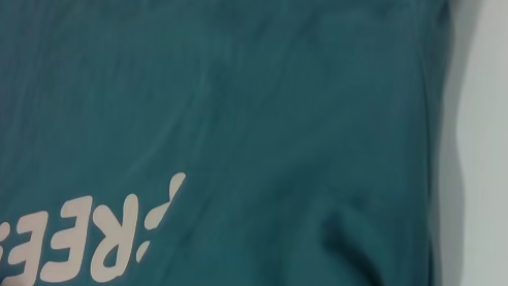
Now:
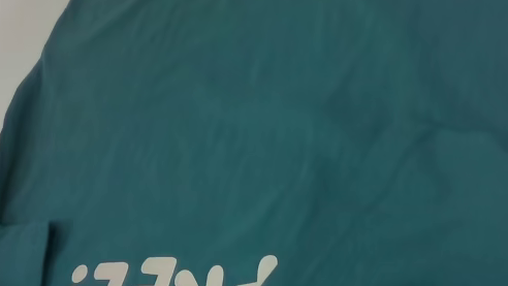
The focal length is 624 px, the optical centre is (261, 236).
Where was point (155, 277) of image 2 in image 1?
[74, 218]
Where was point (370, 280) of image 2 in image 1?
[271, 174]
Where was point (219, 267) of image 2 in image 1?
[133, 196]
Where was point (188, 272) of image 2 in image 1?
[104, 206]
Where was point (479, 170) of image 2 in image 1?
[360, 44]
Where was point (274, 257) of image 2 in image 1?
[182, 174]
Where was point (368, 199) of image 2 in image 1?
[262, 97]
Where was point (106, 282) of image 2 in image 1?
[29, 234]
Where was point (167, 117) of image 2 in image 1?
[68, 60]
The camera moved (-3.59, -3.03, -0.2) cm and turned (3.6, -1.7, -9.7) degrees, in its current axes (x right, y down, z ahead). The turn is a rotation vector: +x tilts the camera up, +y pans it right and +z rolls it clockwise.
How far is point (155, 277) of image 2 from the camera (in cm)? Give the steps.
In image 1: (74, 218)
Lens distortion: small
Without the rotation = (74, 218) rotated by (-3.6, 1.7, 9.7) degrees = (97, 228)
Parallax in x = 97 - 155 = -58 px
Pixels from centre = 97 - 261 = -164 px
Depth = (focal length * move right - pixels from centre * move ahead) / parallax = (624 * (-3.59) - (-164) * (-0.2)) / (-58) = (-2240.16 - 32.8) / (-58) = -2272.96 / (-58) = 39.2 cm
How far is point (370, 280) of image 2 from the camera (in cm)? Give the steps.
In image 1: (271, 174)
Lens distortion: small
Without the rotation = (271, 174) rotated by (-3.6, 1.7, 9.7) degrees = (296, 217)
Parallax in x = 296 - 370 = -74 px
Pixels from centre = 296 - 261 = 35 px
Depth = (focal length * move right - pixels from centre * move ahead) / parallax = (624 * (-3.59) - 35 * (-0.2)) / (-74) = (-2240.16 - (-7)) / (-74) = -2233.16 / (-74) = 30.2 cm
